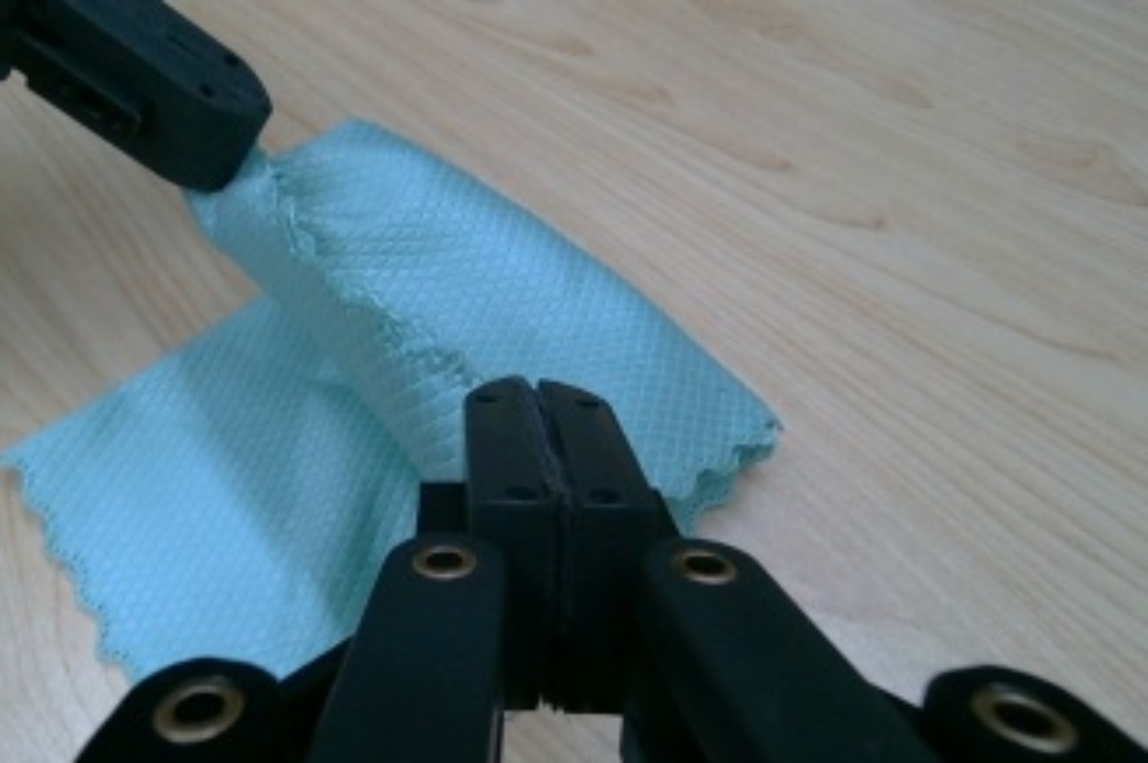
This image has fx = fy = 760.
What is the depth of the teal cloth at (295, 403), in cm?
17.4
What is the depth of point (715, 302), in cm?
20.4
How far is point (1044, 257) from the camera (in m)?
0.208
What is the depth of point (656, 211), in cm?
22.4
